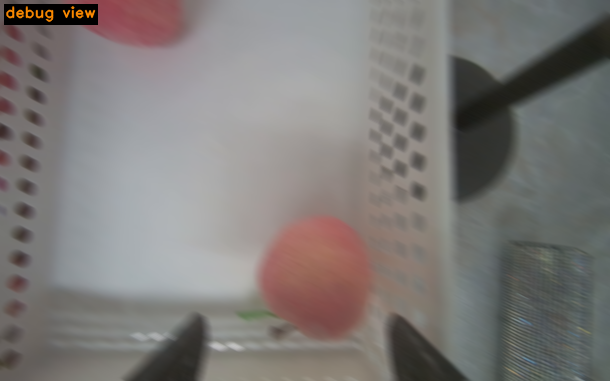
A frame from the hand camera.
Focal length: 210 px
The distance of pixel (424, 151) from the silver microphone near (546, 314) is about 0.16 m.
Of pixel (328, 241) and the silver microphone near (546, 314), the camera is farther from the silver microphone near (546, 314).
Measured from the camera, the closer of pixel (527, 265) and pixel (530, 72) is pixel (530, 72).
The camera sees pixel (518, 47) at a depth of 0.20 m.
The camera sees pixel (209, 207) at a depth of 0.17 m.
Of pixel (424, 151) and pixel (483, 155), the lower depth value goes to pixel (424, 151).
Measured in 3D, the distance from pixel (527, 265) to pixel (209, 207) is 0.25 m.
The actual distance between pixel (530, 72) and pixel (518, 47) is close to 0.13 m.
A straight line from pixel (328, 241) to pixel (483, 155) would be 0.15 m long.
